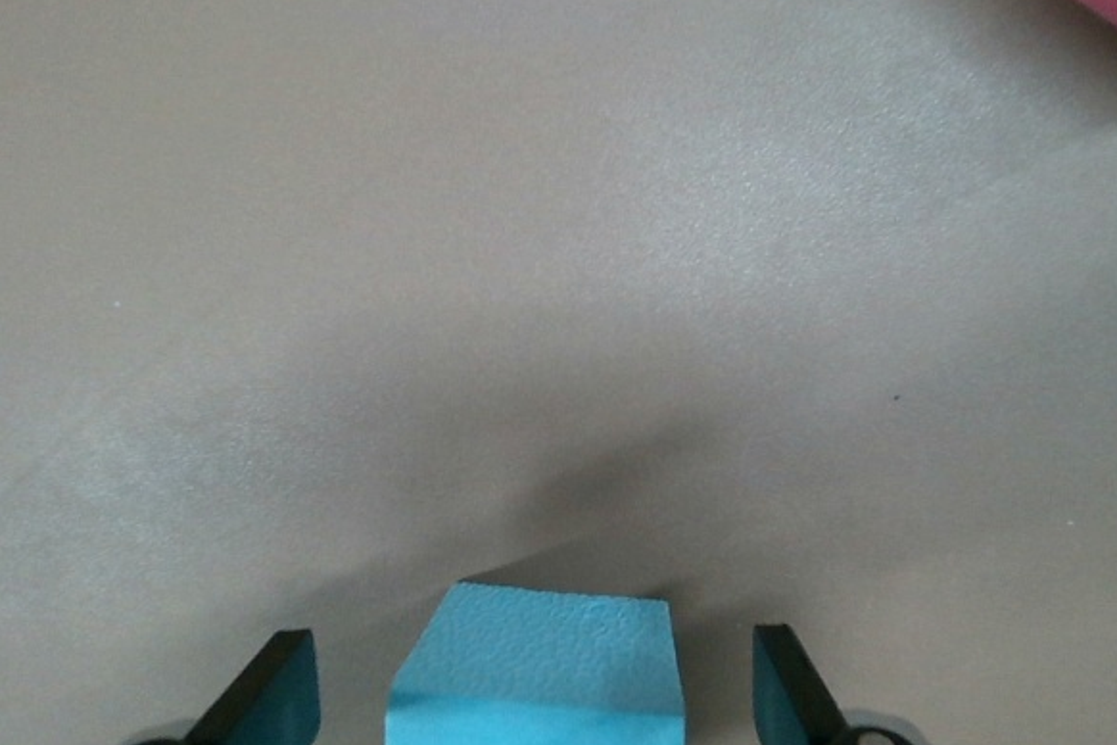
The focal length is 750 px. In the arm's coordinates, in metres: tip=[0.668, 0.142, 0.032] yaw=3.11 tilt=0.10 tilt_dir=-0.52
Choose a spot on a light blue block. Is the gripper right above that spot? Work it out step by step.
Light blue block: at (536, 703)
Where the gripper would land: (537, 636)
Gap right in the picture: about 0.004 m
Gap up in the picture: about -0.001 m
Picture right, in the arm's axes = (cos(yaw), sin(yaw)) = (cos(3.11), sin(3.11)) = (-1.000, 0.032)
Picture up, in the arm's axes = (-sin(yaw), cos(yaw)) = (-0.032, -1.000)
Move = gap right * picture right + gap up * picture up = 0.004 * (-1.000, 0.032) + (-0.001) * (-0.032, -1.000) = (-0.004, 0.001) m
New position = tip + move = (0.668, 0.142) + (-0.004, 0.001) = (0.664, 0.143) m
Distance to move = sqrt((-0.004)^2 + 0.001^2) = 0.004 m
Lined up (within 0.02 m)? 0.004 < 0.02, so yes
